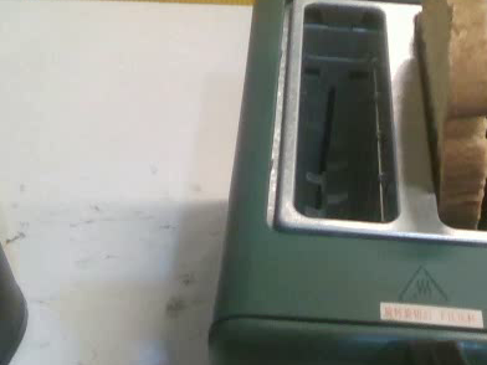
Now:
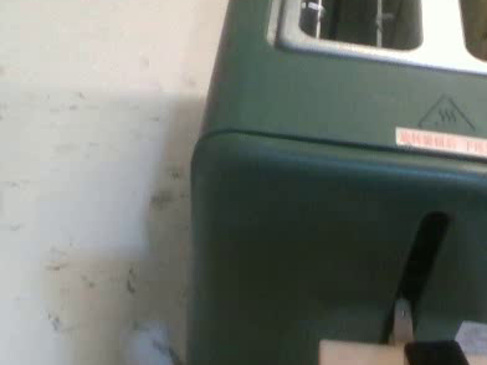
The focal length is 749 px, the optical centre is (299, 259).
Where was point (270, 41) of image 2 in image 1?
[269, 223]
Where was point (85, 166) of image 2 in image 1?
[103, 279]
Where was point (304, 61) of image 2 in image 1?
[299, 240]
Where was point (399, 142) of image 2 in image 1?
[383, 316]
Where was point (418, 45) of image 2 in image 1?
[396, 216]
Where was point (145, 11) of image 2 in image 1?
[151, 120]
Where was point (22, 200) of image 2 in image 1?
[49, 317]
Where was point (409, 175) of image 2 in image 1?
[393, 345]
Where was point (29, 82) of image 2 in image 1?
[48, 198]
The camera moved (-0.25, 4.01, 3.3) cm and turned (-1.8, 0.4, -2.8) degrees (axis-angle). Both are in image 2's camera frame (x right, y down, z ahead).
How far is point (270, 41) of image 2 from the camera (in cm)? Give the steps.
Same point in image 1: (269, 223)
Lens distortion: small
Without the rotation = (269, 223) rotated by (1.8, -0.4, 2.8) degrees = (266, 198)
Disparity in y = 198 - 41 = 157 px
Pixels from centre = 198 - 259 = -61 px
Depth = (focal length * move down - pixels from centre * move ahead) / disparity = (749 * 4.01 - (-61) * 3.3) / 157 = (3003.49 - (-201.3)) / 157 = 3204.79 / 157 = 20.4 cm
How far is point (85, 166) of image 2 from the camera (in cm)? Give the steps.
Same point in image 1: (103, 279)
Lens distortion: small
Without the rotation = (103, 279) rotated by (1.8, -0.4, 2.8) degrees = (97, 246)
Disparity in y = 246 - 166 = 80 px
Pixels from centre = 246 - 259 = -13 px
Depth = (focal length * move down - pixels from centre * move ahead) / disparity = (749 * 4.01 - (-13) * 3.3) / 80 = (3003.49 - (-42.9)) / 80 = 3046.39 / 80 = 38.1 cm
